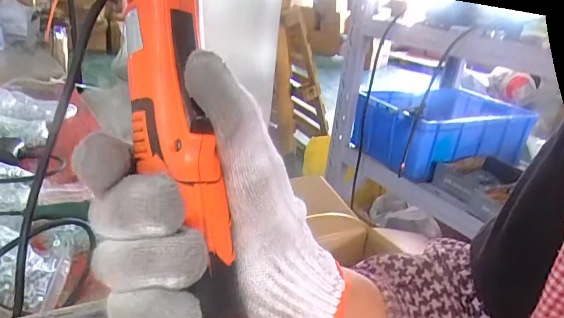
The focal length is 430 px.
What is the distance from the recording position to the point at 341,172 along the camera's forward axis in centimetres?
159.3

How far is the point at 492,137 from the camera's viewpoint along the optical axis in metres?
1.433

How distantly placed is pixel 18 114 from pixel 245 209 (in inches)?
33.68

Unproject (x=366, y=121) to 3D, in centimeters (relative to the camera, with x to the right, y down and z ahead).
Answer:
(28.1, -12.5, 142.6)

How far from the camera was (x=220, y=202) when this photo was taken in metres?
0.192

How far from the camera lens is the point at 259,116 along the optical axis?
18.8 centimetres

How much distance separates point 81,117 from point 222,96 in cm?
88.2

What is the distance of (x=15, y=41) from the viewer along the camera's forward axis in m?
1.625

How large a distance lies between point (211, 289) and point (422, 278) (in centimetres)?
16.5

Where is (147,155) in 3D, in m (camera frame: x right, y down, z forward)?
(-0.059, -0.001, 0.189)

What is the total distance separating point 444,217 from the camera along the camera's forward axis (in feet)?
4.217

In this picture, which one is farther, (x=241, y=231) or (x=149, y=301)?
(x=241, y=231)

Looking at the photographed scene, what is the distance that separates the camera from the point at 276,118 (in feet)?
8.912

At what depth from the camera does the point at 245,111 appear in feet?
0.598

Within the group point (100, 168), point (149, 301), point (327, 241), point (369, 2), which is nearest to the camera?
point (149, 301)

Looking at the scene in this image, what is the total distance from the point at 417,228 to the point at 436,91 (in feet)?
1.756

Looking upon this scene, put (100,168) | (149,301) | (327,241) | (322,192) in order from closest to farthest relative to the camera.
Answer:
(149,301) < (100,168) < (327,241) < (322,192)

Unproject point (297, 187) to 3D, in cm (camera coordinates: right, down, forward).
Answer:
(3.4, 6.2, 93.8)

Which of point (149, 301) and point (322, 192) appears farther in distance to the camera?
point (322, 192)

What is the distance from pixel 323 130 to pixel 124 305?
2762 mm

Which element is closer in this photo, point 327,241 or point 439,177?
point 327,241

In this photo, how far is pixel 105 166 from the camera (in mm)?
179
